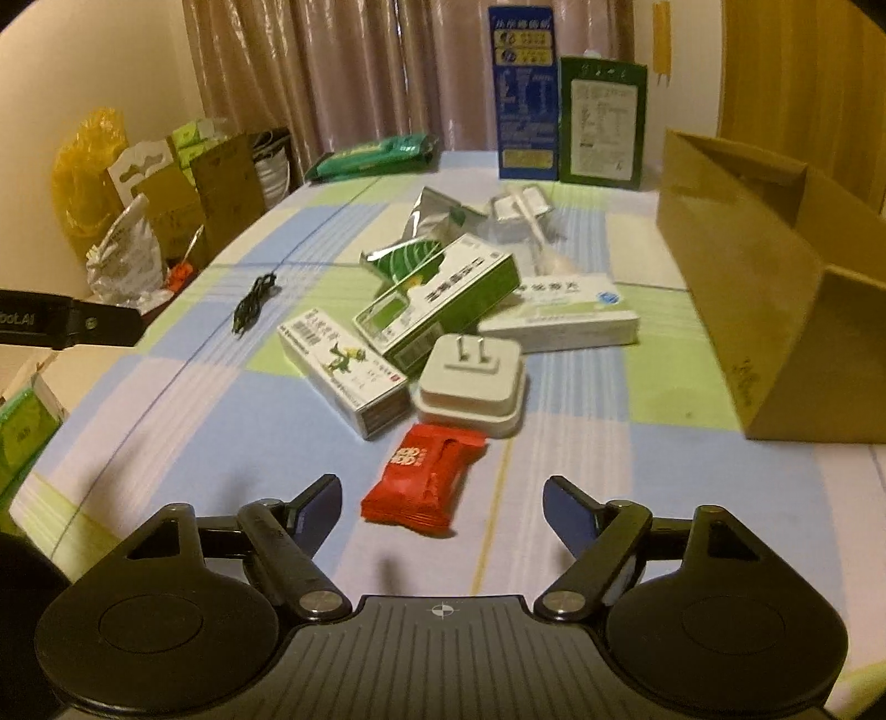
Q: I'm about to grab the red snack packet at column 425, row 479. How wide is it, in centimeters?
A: 3.9 cm
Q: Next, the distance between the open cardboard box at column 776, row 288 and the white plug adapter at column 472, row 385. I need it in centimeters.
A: 19.4 cm
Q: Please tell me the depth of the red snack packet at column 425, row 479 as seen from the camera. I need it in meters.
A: 0.203 m
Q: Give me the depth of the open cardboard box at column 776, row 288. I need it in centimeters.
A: 17.8 cm
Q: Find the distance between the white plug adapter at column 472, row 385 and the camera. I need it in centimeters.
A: 23.8 cm
